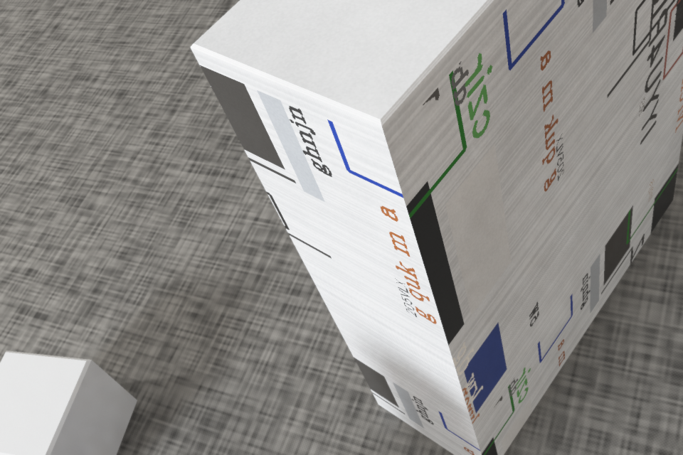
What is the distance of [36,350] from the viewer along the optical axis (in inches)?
16.34

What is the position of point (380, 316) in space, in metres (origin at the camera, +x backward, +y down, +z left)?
(-0.243, 0.029, -0.013)

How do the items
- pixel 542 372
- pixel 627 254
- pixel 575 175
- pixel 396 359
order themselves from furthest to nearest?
pixel 627 254 > pixel 542 372 > pixel 396 359 > pixel 575 175

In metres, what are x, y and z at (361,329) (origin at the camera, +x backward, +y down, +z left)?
(-0.269, 0.036, -0.007)

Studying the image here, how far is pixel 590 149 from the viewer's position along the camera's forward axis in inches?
9.80

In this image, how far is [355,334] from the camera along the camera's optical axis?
0.280 metres

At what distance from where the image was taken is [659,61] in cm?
26.7

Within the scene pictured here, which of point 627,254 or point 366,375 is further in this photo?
point 627,254

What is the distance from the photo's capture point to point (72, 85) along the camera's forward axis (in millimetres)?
551

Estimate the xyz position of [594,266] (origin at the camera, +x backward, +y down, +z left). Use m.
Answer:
(-0.309, 0.016, -0.103)

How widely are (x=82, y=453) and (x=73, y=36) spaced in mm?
363

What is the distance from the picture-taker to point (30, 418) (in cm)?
33.1

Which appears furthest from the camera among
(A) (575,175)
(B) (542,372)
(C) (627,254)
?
(C) (627,254)

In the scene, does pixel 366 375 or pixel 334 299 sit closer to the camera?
pixel 334 299

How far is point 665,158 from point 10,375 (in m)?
0.307

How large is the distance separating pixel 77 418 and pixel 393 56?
24.8 cm

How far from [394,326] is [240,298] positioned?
0.174 metres

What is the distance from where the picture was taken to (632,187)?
0.305 m

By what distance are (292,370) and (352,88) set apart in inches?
9.21

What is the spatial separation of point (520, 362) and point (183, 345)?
18.4 centimetres

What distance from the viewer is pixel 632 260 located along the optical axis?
1.163 feet

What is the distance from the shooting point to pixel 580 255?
28.7cm

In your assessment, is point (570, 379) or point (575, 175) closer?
point (575, 175)
